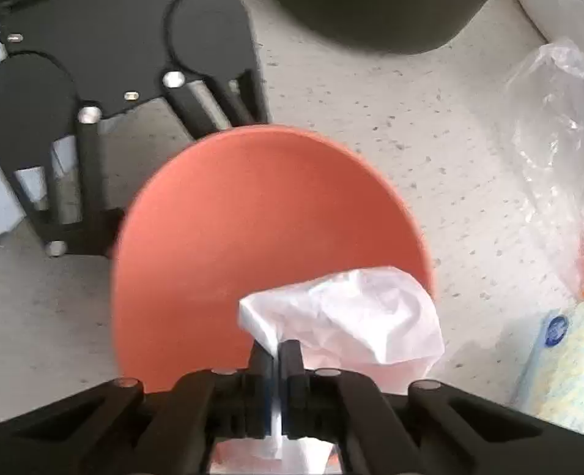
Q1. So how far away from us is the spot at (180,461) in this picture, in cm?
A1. Approximately 6.0 cm

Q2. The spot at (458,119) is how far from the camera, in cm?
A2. Approximately 34.1 cm

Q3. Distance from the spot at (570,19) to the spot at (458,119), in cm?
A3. Approximately 19.9 cm

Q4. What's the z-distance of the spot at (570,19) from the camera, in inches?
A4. Approximately 14.4 in

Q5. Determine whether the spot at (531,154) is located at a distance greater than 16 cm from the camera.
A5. Yes

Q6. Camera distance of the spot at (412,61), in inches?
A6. Approximately 13.7 in

